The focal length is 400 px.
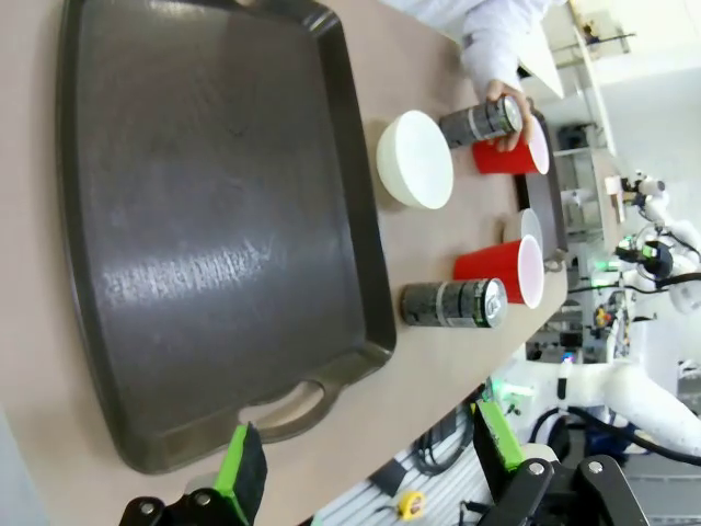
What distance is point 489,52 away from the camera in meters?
0.53

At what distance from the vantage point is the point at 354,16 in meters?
0.43

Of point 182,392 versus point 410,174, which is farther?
point 410,174

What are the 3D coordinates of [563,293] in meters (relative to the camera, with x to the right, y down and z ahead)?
(0.601, 0.068, 1.010)

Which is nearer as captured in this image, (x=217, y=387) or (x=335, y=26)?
(x=217, y=387)

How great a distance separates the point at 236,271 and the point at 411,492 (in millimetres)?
600

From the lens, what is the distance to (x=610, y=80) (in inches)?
120.02

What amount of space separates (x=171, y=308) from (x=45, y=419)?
4.81 inches

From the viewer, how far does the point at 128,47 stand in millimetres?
237

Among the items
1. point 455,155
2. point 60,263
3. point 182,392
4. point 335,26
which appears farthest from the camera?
point 455,155

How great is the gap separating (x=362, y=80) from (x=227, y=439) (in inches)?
15.86

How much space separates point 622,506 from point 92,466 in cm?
29.1

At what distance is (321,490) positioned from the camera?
0.35 meters

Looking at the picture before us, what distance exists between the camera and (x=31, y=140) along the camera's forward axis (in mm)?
192

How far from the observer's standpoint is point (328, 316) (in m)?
0.37

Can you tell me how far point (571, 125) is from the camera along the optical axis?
4.31m

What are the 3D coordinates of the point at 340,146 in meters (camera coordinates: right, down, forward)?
(-0.010, -0.125, 0.391)

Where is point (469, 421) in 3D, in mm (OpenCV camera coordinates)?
(279, 356, 857)

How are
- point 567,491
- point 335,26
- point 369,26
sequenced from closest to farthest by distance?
1. point 567,491
2. point 335,26
3. point 369,26

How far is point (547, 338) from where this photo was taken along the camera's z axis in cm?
266.8

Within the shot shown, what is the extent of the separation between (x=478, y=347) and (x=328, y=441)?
326 millimetres

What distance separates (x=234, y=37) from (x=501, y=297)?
36.7 cm
